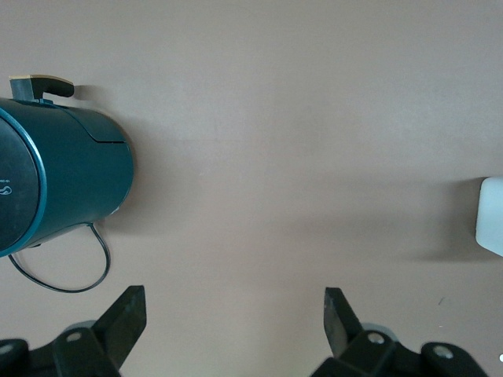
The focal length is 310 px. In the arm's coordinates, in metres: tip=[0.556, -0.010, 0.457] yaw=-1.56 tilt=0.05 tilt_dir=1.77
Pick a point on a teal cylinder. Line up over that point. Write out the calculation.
Teal cylinder: at (67, 159)
Where the gripper would land: (259, 201)
Error right in the picture ≈ -0.249 m
Error up in the picture ≈ 0.087 m
Picture right, in the arm's axes = (cos(yaw), sin(yaw)) = (cos(-1.56), sin(-1.56)) = (0.011, -1.000)
Picture up, in the arm's axes = (-sin(yaw), cos(yaw)) = (1.000, 0.011)
Move = error right × picture right + error up × picture up = -0.249 × (0.011, -1.000) + 0.087 × (1.000, 0.011) = (0.084, 0.250) m
New position = tip + move = (0.556, -0.010) + (0.084, 0.250) = (0.640, 0.240) m
Distance to move = √(0.084² + 0.250²) = 0.264 m
Lined up before the move (within 0.02 m)? 0.264 ≥ 0.02, so no
